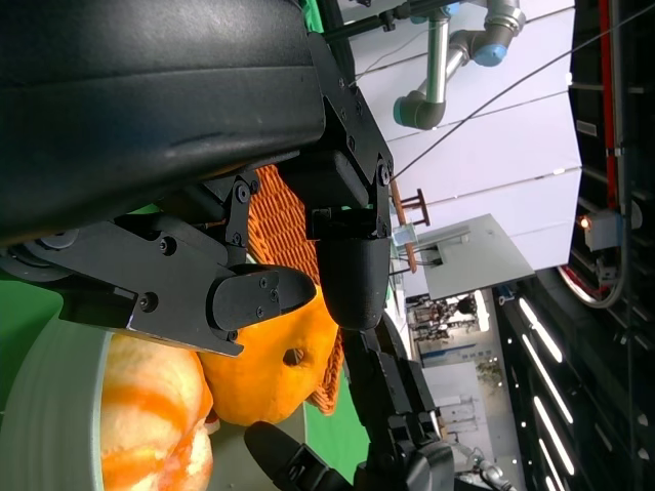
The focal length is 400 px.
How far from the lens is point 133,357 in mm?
184

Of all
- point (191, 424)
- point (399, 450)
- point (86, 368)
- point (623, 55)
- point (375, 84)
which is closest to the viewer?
point (86, 368)

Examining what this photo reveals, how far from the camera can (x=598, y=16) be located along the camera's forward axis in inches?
121.30

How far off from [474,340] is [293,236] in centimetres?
519.2

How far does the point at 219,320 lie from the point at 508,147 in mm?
2105

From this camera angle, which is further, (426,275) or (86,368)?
(426,275)

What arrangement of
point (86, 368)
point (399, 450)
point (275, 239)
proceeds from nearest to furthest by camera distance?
point (86, 368) < point (399, 450) < point (275, 239)

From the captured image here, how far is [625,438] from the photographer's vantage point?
4.813 metres

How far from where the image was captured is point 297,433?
29.2cm

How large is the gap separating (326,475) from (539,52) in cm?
197.0

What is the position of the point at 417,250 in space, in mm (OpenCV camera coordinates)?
(380, 21, 1685)

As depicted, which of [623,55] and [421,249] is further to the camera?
[623,55]

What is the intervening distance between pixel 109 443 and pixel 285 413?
0.143 meters

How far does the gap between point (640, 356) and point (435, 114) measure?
442.0cm

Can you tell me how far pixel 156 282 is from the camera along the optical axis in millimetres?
87

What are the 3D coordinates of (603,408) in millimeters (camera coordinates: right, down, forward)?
(3531, 2087, 5000)

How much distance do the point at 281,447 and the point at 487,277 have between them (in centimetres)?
125.8

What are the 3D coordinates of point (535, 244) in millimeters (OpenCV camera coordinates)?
(1189, -6, 2257)

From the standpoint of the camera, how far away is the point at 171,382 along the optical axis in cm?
18.6

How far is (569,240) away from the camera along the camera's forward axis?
224.8 cm

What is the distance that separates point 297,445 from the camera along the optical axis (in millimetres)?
278

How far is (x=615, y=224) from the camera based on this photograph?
4.203 meters

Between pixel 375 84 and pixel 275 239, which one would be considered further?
pixel 375 84
